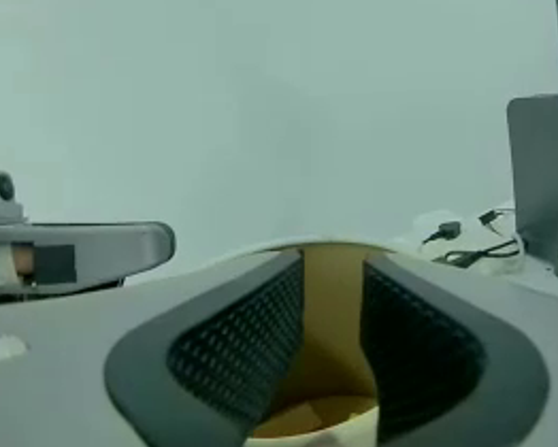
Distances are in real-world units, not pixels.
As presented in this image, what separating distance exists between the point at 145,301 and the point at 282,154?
43.16 inches

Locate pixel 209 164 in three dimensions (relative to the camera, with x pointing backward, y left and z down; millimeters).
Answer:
(-1116, 241, -193)

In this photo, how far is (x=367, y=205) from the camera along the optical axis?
1252 mm

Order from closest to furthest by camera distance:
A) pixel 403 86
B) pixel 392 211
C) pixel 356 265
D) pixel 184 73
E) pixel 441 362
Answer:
pixel 441 362
pixel 356 265
pixel 184 73
pixel 403 86
pixel 392 211

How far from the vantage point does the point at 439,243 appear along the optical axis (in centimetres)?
49.9

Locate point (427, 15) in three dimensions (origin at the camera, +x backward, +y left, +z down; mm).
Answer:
(-1064, -627, -851)

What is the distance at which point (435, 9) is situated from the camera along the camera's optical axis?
41.74 inches

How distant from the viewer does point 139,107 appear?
1031 mm

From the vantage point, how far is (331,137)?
3.774 ft

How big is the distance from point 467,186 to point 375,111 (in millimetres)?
577

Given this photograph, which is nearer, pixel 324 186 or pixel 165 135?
pixel 165 135

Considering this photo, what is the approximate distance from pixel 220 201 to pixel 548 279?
98.2 cm

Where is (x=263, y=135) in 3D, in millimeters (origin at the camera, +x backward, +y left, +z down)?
(-1112, 61, -304)

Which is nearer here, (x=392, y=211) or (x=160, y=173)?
(x=160, y=173)

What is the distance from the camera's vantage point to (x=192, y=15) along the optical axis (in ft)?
3.138

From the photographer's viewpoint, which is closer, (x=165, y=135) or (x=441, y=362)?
(x=441, y=362)

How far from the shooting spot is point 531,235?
15.68 inches

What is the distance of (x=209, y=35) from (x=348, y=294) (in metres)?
1.044

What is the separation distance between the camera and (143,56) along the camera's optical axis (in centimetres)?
98.1

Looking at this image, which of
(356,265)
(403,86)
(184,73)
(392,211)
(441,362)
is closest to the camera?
(441,362)

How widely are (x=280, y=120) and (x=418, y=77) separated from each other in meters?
0.615

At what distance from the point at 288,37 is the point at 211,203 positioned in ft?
2.155

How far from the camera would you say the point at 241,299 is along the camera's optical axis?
8.8 cm
